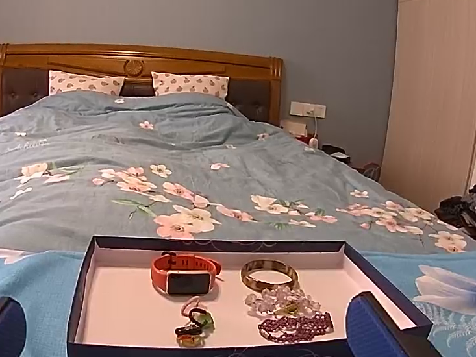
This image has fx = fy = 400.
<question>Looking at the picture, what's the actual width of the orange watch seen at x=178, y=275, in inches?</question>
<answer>2.4 in.</answer>
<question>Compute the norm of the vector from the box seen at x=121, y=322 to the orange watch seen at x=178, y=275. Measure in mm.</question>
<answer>73 mm.</answer>
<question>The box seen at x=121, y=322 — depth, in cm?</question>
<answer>32.3 cm.</answer>
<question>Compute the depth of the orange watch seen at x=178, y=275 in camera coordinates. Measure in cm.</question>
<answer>36.6 cm.</answer>
